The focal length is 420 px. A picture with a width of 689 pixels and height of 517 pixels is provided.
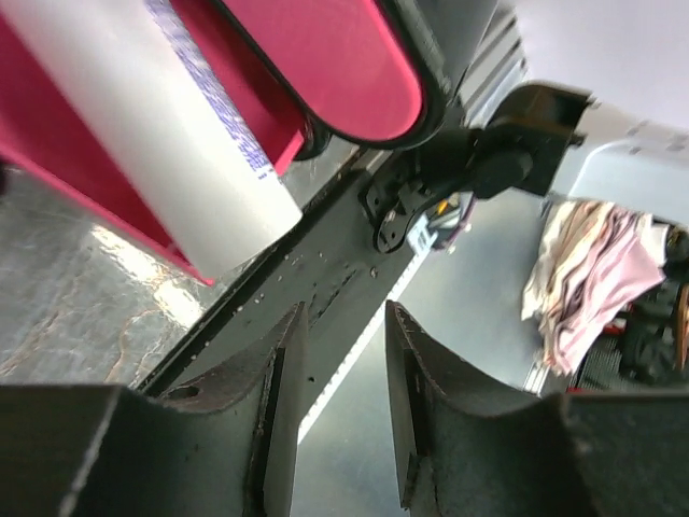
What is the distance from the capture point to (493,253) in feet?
1.92

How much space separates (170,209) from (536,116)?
0.29 m

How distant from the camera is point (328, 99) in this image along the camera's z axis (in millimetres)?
154

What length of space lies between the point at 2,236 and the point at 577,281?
0.69 metres

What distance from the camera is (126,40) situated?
119mm

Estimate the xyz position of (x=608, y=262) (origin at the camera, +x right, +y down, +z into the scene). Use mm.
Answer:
(439, 4, 710)

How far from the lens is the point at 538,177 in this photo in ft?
1.11

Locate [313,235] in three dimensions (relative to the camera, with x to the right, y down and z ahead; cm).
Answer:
(-3.0, -2.0, 34.1)

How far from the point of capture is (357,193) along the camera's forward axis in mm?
371

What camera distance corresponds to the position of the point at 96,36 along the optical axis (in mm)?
117

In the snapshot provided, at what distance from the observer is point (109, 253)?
0.759ft

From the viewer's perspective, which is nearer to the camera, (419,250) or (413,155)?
(413,155)

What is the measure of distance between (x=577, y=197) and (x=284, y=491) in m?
0.33

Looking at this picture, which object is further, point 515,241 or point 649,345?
point 649,345

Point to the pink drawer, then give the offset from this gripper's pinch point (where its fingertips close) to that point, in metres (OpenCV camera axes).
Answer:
(324,54), offset (-0.007, -0.085, -0.013)

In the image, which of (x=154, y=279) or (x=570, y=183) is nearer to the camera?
(x=154, y=279)

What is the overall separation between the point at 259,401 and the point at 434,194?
360 millimetres

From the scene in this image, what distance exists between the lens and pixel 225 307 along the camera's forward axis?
11.37 inches
